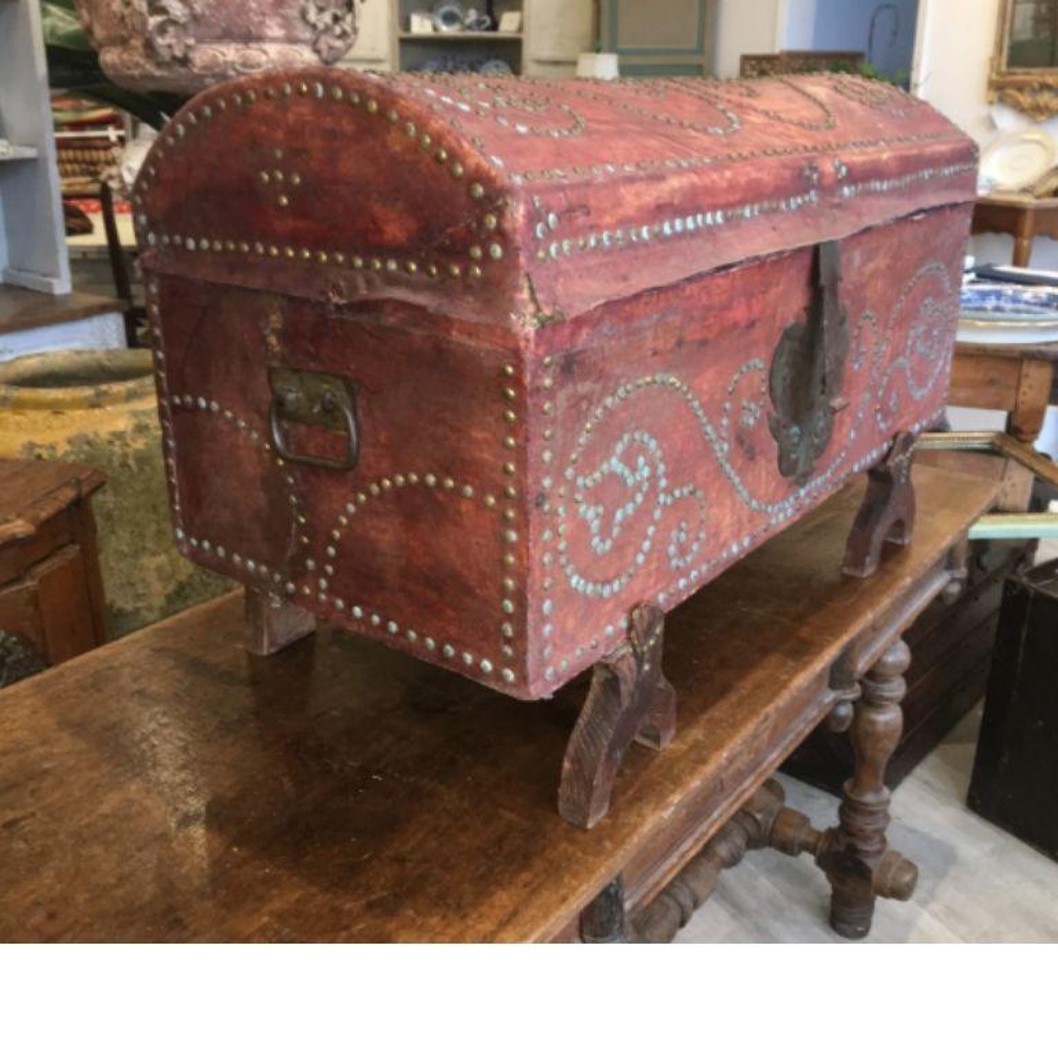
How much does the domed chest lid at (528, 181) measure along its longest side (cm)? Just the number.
78
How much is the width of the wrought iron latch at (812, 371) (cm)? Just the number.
8
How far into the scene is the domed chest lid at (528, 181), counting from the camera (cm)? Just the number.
153
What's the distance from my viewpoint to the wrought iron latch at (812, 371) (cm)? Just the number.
200
